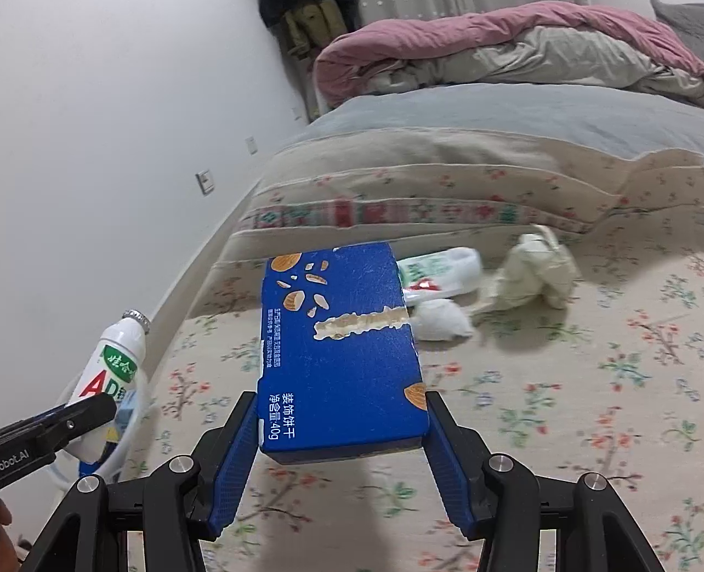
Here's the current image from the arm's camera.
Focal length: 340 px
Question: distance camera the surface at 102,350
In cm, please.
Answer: I'd estimate 18.0 cm.

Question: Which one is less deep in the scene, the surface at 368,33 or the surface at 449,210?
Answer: The surface at 449,210, I think.

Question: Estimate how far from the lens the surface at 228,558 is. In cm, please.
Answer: Estimated at 14.3 cm.

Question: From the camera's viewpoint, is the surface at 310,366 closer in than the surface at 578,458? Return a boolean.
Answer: True

